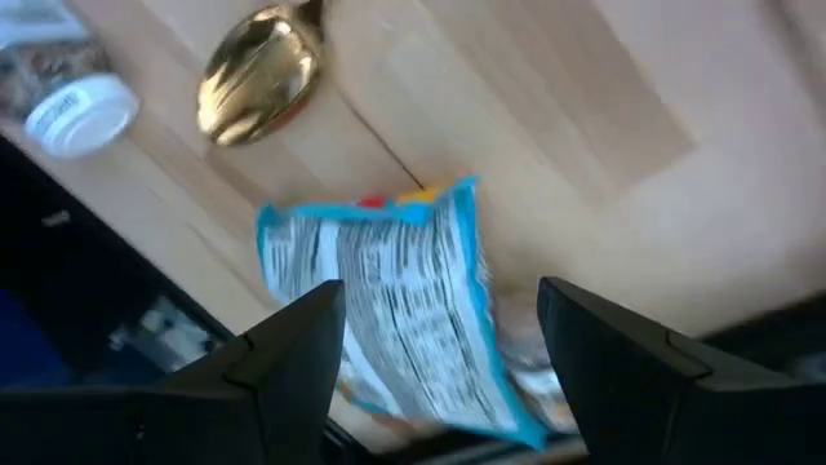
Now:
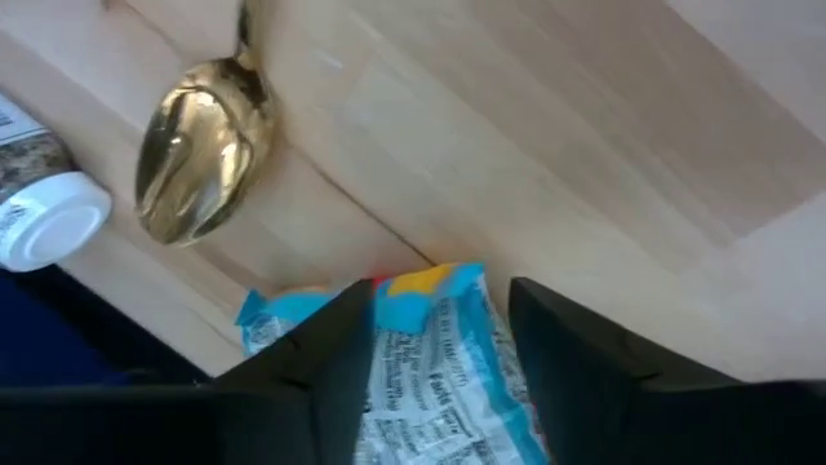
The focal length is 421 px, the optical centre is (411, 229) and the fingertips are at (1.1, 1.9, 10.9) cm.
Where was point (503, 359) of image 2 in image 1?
[478, 252]
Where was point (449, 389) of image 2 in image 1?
[443, 263]
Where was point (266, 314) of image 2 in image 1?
[285, 216]
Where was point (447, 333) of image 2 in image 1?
[447, 223]
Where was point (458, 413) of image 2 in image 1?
[444, 284]
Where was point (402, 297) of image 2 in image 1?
[406, 206]
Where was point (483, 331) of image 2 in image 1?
[470, 225]
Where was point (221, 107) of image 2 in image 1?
[296, 35]
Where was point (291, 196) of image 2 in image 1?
[321, 124]
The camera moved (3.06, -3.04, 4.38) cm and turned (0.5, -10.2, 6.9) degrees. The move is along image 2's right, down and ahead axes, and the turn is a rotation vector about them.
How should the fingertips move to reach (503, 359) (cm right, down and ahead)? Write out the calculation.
In image 1: (478, 252)
Lens distortion: small
With the camera's turn undone = (478, 252) rotated by (-0.5, 10.2, -6.9) degrees = (560, 244)
Disparity in y = 244 - 359 = -115 px
Pixels from centre = 244 - 229 = 15 px
Depth = (focal length * move down - pixels from centre * move ahead) / disparity = (421 * (-3.04) - 15 * 4.38) / (-115) = (-1279.84 - 65.7) / (-115) = -1345.54 / (-115) = 11.7 cm
Right of the camera = (x - centre x) * depth / focal length = (503 - 411) * 11.7 / 421 = 2.6 cm
Down from the camera = (y - centre y) * depth / focal length = (359 - 229) * 11.7 / 421 = 3.6 cm
From the fingertips = (right, down, depth) - fingertips = (2.6, 3.6, 11.7) - (1.1, 1.9, 10.9) = (1.5, 1.7, 0.8) cm
Would the fingertips close on that exact spot? no
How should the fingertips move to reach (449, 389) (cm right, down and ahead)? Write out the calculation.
In image 1: (443, 263)
Lens distortion: small
With the camera's turn undone = (443, 263) rotated by (-0.5, 10.2, -6.9) degrees = (524, 259)
Disparity in y = 259 - 389 = -130 px
Pixels from centre = 259 - 229 = 30 px
Depth = (focal length * move down - pixels from centre * move ahead) / disparity = (421 * (-3.04) - 30 * 4.38) / (-130) = (-1279.84 - 131.4) / (-130) = -1411.24 / (-130) = 10.9 cm
Right of the camera = (x - centre x) * depth / focal length = (449 - 411) * 10.9 / 421 = 1.0 cm
Down from the camera = (y - centre y) * depth / focal length = (389 - 229) * 10.9 / 421 = 4.1 cm
From the fingertips = (right, down, depth) - fingertips = (1.0, 4.1, 10.9) - (1.1, 1.9, 10.9) = (-0.1, 2.2, 0.0) cm
Would the fingertips close on that exact spot? no
